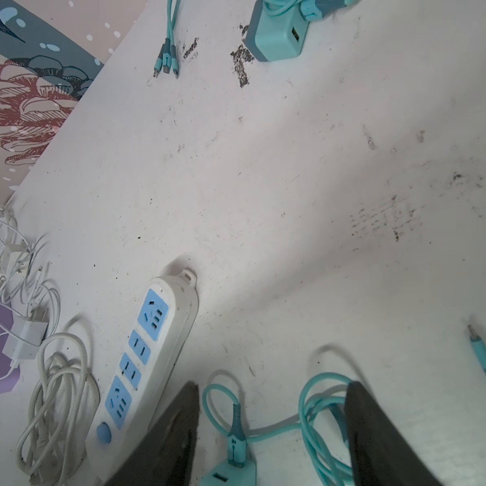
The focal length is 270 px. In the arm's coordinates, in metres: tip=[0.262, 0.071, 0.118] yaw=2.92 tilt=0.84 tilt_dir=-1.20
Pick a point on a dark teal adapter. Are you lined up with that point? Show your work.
Dark teal adapter: pixel (280, 19)
Going straight down, the gripper lands at: (354, 347)
Offset right in the image ~ -0.035 m
Offset up in the image ~ 0.238 m
Image right, in the arm's axes = (cos(yaw), sin(yaw)) = (cos(2.92), sin(2.92)) = (-0.976, 0.220)
Image up, in the arm's axes = (-sin(yaw), cos(yaw)) = (-0.220, -0.976)
Move = offset right * image right + offset up * image up = -0.035 * (-0.976, 0.220) + 0.238 * (-0.220, -0.976) = (-0.018, -0.240) m
New position = tip + move = (0.262, 0.071) + (-0.018, -0.240) = (0.244, -0.169) m
Length of the move = sqrt((-0.018)**2 + (-0.240)**2) = 0.241 m
Lined up (within 0.02 m)? 0.241 >= 0.02, so no
